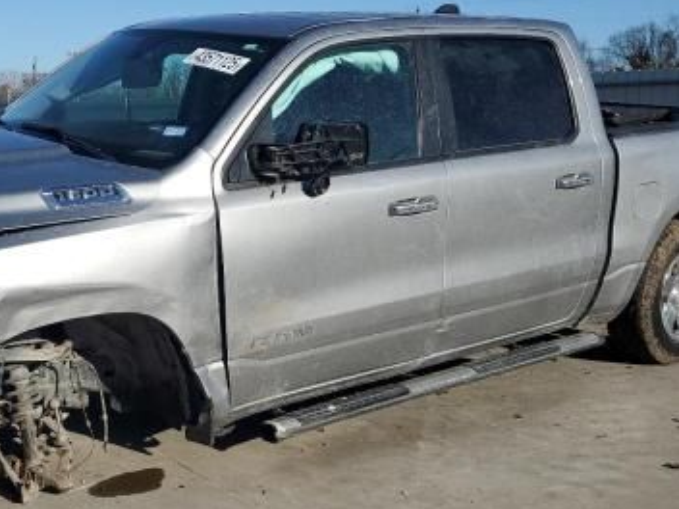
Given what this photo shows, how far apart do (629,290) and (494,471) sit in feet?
5.74

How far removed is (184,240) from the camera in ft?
12.5

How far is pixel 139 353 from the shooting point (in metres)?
4.04

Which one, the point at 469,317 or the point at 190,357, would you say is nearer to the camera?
the point at 190,357

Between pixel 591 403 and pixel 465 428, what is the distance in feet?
2.80

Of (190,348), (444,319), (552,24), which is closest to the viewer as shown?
(190,348)

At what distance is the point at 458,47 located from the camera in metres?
5.01

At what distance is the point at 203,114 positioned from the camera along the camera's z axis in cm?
415

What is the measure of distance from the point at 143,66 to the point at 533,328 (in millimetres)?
2333

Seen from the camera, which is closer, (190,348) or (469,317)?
(190,348)

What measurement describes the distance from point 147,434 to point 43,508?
0.88m

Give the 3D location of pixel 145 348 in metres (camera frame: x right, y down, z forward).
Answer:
(-0.75, 0.36, 4.00)

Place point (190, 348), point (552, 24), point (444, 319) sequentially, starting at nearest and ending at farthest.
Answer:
point (190, 348) → point (444, 319) → point (552, 24)

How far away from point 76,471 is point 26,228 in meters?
1.30

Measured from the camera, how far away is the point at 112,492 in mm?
4156

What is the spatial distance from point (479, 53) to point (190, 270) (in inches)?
80.3

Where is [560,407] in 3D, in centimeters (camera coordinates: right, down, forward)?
(114, 80, 553)

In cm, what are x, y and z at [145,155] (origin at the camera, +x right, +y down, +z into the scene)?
(-75, -39, 403)

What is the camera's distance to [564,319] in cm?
555

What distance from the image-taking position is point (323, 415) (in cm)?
425

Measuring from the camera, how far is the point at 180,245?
379 centimetres

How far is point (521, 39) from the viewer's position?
5.43m

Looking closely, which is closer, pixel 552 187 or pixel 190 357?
pixel 190 357
